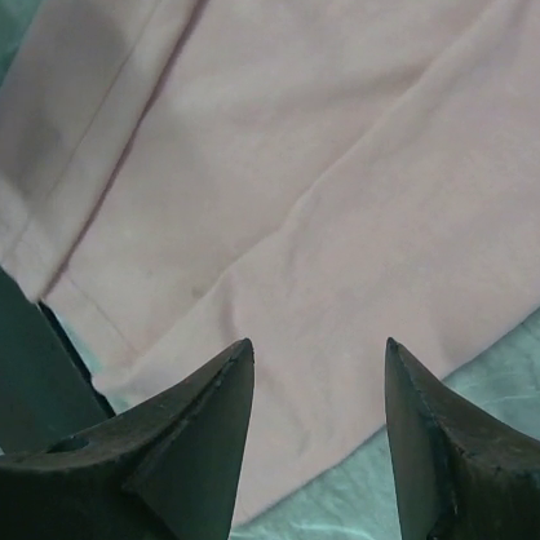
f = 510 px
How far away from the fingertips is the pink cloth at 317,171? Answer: about 0.115 m
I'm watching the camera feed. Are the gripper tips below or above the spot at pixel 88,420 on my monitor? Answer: above
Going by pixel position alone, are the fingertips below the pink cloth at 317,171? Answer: yes
